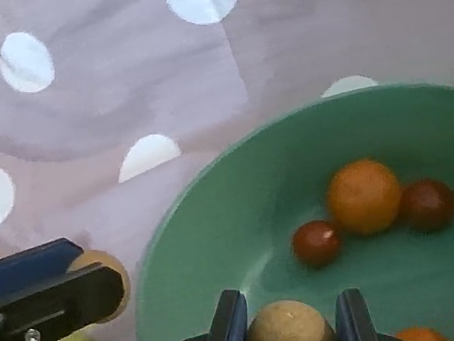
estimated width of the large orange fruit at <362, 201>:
4.3 centimeters.
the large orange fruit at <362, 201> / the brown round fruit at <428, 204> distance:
3.9 centimeters.
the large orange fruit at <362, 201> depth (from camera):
24.8 centimeters.
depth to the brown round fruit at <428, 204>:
24.3 centimeters.
